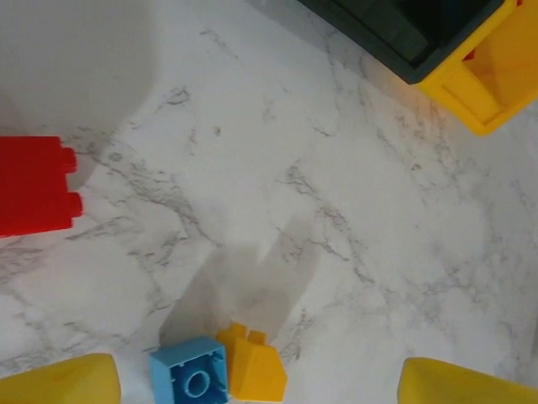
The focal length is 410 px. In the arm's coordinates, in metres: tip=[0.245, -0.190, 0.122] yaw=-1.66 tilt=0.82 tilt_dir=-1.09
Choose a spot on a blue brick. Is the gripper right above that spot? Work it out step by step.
Blue brick: at (191, 383)
Going straight down, the gripper lands at: (88, 294)
Gap right in the picture ≈ 0.041 m
Gap up in the picture ≈ -0.048 m
Picture right, in the arm's axes = (cos(yaw), sin(yaw)) = (cos(-1.66), sin(-1.66)) = (-0.089, -0.996)
Picture up, in the arm's axes = (-sin(yaw), cos(yaw)) = (0.996, -0.089)
Move = gap right × picture right + gap up × picture up = 0.041 × (-0.089, -0.996) + (-0.048) × (0.996, -0.089) = (-0.051, -0.037) m
Target = tip + move = (0.245, -0.190) + (-0.051, -0.037) = (0.194, -0.227) m
Distance to move = √((-0.051)² + (-0.037)²) = 0.063 m
Lined up (within 0.02 m)? 0.063 ≥ 0.02, so no
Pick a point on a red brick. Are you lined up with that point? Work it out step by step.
Red brick: at (0, 188)
Going straight down, the gripper lands at: (88, 294)
Gap right in the picture ≈ -0.036 m
Gap up in the picture ≈ 0.044 m
Picture right, in the arm's axes = (cos(yaw), sin(yaw)) = (cos(-1.66), sin(-1.66)) = (-0.089, -0.996)
Picture up, in the arm's axes = (-sin(yaw), cos(yaw)) = (0.996, -0.089)
Move = gap right × picture right + gap up × picture up = -0.036 × (-0.089, -0.996) + 0.044 × (0.996, -0.089) = (0.047, 0.032) m
Target = tip + move = (0.245, -0.190) + (0.047, 0.032) = (0.292, -0.158) m
Distance to move = √(0.047² + 0.032²) = 0.057 m
Lined up (within 0.02 m)? 0.057 ≥ 0.02, so no
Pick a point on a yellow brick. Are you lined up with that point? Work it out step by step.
Yellow brick: at (254, 366)
Going straight down, the gripper lands at: (88, 294)
Gap right in the picture ≈ 0.069 m
Gap up in the picture ≈ -0.041 m
Picture right, in the arm's axes = (cos(yaw), sin(yaw)) = (cos(-1.66), sin(-1.66)) = (-0.089, -0.996)
Picture up, in the arm's axes = (-sin(yaw), cos(yaw)) = (0.996, -0.089)
Move = gap right × picture right + gap up × picture up = 0.069 × (-0.089, -0.996) + (-0.041) × (0.996, -0.089) = (-0.047, -0.065) m
Target = tip + move = (0.245, -0.190) + (-0.047, -0.065) = (0.198, -0.255) m
Distance to move = √((-0.047)² + (-0.065)²) = 0.080 m
Lined up (within 0.02 m)? 0.080 ≥ 0.02, so no
